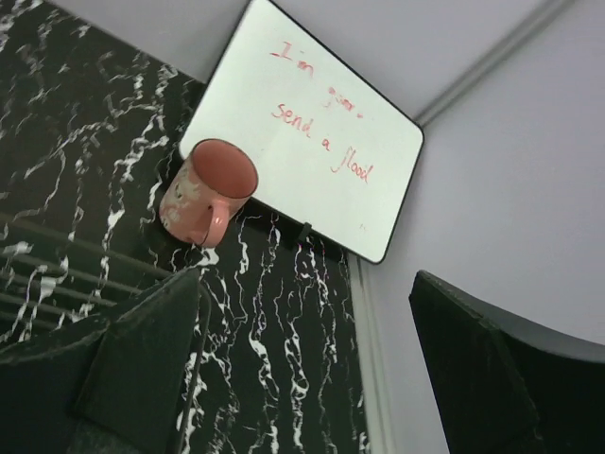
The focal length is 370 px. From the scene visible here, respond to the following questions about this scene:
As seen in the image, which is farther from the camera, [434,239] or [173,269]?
[434,239]

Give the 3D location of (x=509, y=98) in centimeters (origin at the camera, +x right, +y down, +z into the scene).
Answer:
(33.8, -22.0, 60.9)

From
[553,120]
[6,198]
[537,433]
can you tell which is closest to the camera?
[537,433]

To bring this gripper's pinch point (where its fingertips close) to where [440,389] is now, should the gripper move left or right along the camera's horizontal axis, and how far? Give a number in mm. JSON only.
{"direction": "right", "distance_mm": 44}

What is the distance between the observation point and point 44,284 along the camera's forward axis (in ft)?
1.210

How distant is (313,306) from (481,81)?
50.7cm

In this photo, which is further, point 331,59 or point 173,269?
point 331,59

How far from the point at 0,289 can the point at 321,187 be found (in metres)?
0.443

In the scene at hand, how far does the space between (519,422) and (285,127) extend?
0.564 m

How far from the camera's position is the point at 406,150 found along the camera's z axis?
72.5cm

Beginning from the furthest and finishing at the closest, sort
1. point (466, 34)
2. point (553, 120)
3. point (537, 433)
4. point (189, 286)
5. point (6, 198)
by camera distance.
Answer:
1. point (466, 34)
2. point (553, 120)
3. point (6, 198)
4. point (189, 286)
5. point (537, 433)

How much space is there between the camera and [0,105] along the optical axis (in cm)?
43.4

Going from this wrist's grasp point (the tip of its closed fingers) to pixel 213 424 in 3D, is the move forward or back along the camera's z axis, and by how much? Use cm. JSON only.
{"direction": "forward", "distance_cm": 24.8}

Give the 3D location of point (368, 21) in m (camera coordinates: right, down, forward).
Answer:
(0.102, -0.345, 0.605)

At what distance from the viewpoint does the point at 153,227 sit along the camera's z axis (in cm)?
47.5

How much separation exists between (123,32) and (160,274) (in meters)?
0.435

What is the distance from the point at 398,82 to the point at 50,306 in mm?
653

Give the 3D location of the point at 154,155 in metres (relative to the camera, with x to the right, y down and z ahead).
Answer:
(-0.220, -0.109, 0.534)

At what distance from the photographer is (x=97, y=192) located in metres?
0.452

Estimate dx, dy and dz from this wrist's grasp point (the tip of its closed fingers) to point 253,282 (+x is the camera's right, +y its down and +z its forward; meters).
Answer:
(-0.073, 0.053, 0.376)

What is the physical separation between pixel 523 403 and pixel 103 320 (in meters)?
0.097

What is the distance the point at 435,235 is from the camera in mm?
652

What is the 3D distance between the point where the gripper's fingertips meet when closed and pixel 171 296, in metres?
0.051

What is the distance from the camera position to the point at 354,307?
62.4 cm

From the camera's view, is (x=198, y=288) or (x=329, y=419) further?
(x=329, y=419)

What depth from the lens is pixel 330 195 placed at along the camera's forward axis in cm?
63.7

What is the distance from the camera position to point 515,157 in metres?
0.571
